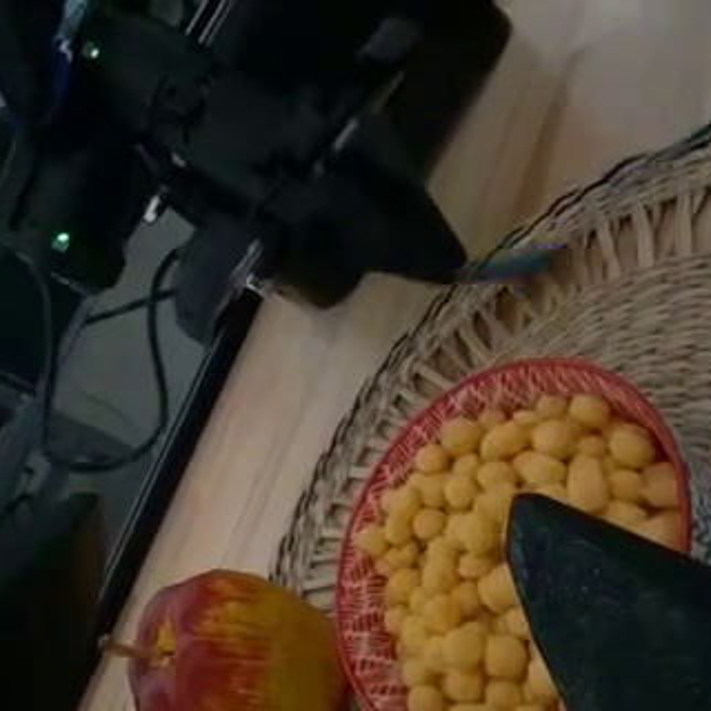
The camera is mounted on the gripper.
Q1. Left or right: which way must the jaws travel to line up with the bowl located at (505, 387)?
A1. Should be right.

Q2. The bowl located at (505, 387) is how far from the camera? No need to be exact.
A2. The depth is 24 centimetres.

